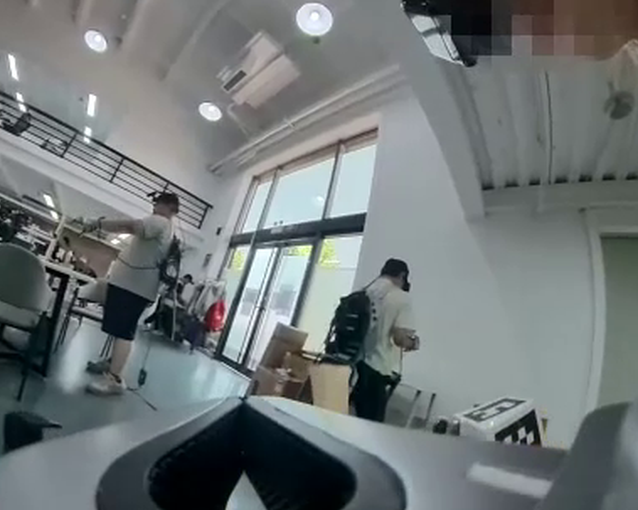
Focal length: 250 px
Compare the depth of the spot at pixel (194, 305) and the spot at pixel (347, 292). Which is farther? spot at pixel (194, 305)
Need the farther of the spot at pixel (106, 196) and the spot at pixel (430, 93) from the camera. spot at pixel (106, 196)
Estimate the distance that separates the spot at pixel (128, 212) and the spot at pixel (189, 212). Report lengths in meters. Digits only. 1.80
The spot at pixel (189, 212) or the spot at pixel (128, 212), which one's closer? spot at pixel (128, 212)
Give the depth of the spot at pixel (85, 243) relative to the camera. Report lengths in meters. Digits only. 5.71
